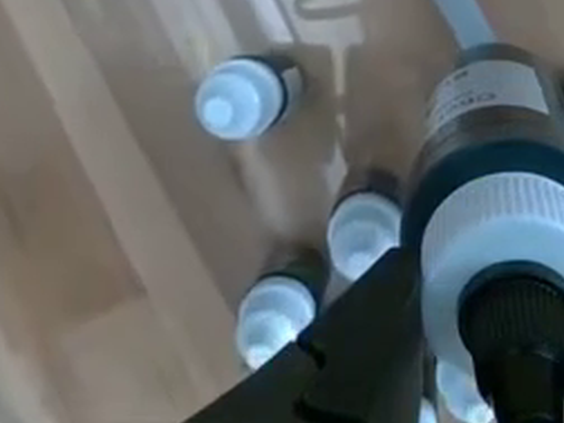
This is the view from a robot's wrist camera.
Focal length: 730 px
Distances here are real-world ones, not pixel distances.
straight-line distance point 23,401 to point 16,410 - 0.4 cm
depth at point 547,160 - 10.4 cm
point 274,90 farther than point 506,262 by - 7.4 cm
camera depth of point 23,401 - 24.0 cm
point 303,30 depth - 19.6 cm
